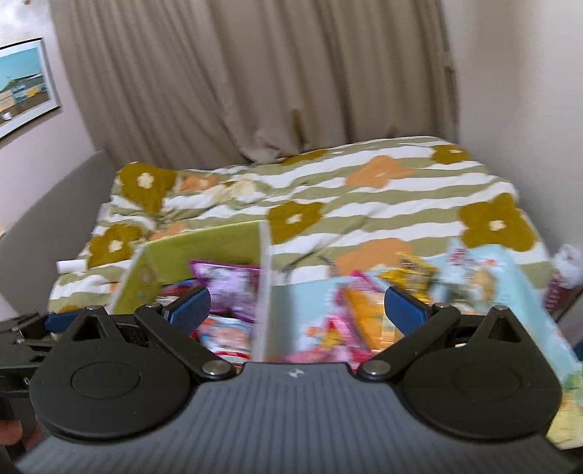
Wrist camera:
What's the z-distance of point [480, 239] from the camera?

25.6 in

Quick one: how much further out is point [196, 148] than point [403, 84]?

11.4 in

camera to point [247, 67] distance pls

45.1 in

Checking: how far is point [275, 163] from my camera right now?

52.3 in

Tell me how far into the scene point [262, 230] sits, measured from the camera.

16.8 in

Does point [491, 284] sit beyond the 7 in mark from the camera? Yes or no?

yes

